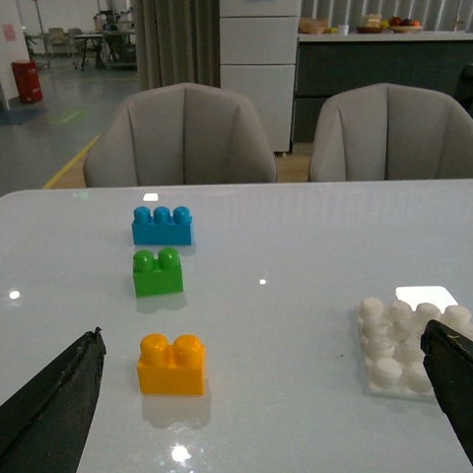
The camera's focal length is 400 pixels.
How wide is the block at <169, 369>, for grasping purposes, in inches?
2.5 in
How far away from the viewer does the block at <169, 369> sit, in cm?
36.9 cm
